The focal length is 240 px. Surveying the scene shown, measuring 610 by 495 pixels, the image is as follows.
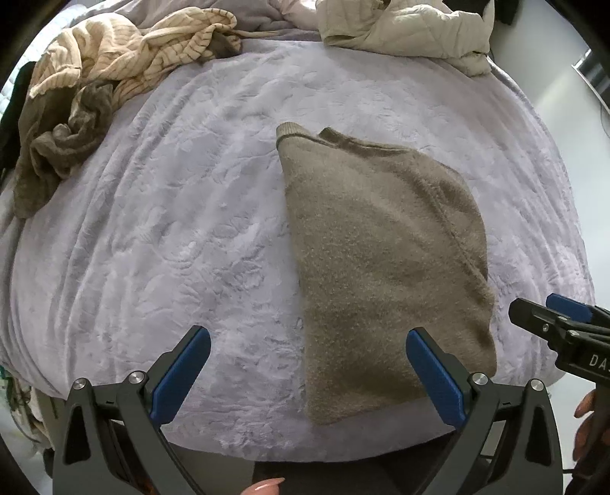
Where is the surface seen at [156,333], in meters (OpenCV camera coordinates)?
(-0.156, 0.078, 0.199)

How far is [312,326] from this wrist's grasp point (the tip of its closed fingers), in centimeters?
4.5

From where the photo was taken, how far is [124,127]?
11.12 inches

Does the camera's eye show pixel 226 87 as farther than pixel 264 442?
Yes

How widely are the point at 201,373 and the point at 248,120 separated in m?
0.322

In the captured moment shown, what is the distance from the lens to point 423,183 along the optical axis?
21.8cm

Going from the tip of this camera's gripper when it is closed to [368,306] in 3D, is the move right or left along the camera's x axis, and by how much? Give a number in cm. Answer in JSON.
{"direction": "right", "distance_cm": 4.6}

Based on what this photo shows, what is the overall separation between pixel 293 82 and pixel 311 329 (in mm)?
365

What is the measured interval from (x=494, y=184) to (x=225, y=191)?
399mm

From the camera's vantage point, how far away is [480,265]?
19.7cm

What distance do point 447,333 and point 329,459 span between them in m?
0.187

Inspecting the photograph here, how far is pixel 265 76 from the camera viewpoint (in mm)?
305

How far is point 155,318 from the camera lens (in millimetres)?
204

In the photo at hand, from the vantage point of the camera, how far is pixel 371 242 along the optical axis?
0.187 metres

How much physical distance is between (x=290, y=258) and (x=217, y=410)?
0.175m

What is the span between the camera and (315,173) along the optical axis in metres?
0.201

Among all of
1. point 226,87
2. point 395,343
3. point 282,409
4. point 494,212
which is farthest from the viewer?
point 226,87

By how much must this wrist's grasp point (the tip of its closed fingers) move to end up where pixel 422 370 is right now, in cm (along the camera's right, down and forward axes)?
(5.2, 1.6, -4.3)

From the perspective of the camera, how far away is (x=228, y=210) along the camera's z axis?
247 millimetres

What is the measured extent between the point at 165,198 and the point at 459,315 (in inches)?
13.95

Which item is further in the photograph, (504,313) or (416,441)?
(504,313)

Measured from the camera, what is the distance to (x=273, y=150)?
27.1cm

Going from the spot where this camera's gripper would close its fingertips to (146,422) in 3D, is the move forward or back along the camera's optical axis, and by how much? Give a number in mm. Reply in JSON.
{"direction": "back", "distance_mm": 87}

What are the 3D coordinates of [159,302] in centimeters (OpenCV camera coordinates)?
(-15.5, 4.6, 21.0)

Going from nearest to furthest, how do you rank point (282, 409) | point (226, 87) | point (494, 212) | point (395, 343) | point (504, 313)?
point (395, 343), point (282, 409), point (504, 313), point (494, 212), point (226, 87)

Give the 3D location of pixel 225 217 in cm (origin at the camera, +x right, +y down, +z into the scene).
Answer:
(-8.9, -4.5, 24.4)

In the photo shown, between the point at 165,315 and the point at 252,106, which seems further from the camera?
the point at 252,106
